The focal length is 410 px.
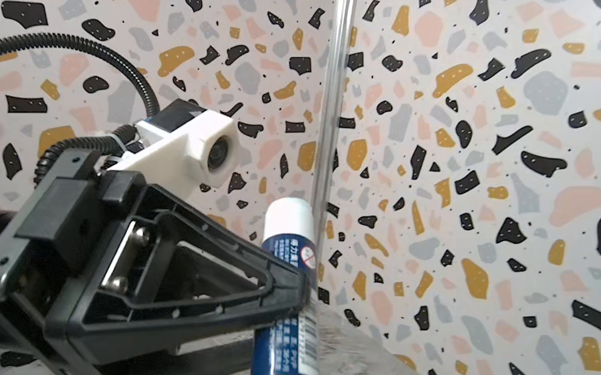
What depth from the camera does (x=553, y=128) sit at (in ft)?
1.982

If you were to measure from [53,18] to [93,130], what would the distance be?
0.551 ft

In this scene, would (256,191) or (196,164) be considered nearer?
(196,164)

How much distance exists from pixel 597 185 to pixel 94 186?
622 mm

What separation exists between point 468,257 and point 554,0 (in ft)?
1.250

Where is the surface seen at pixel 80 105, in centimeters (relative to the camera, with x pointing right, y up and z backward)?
(-35.6, 12.5, -63.0)

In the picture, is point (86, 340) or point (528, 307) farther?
point (528, 307)

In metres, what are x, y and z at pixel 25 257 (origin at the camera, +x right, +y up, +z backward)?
(-0.091, -0.021, -0.129)

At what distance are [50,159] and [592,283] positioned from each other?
64.7cm

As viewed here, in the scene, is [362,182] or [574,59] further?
[362,182]

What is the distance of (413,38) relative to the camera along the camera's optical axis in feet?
2.546

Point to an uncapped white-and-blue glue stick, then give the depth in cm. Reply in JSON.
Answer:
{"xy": [282, 358], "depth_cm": 14.2}

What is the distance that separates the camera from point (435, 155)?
2.450ft

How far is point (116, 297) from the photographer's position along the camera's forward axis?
0.139m

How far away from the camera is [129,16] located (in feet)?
2.133

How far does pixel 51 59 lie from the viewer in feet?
1.944

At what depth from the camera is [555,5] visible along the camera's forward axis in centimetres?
60.1

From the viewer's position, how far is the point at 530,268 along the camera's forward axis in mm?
632
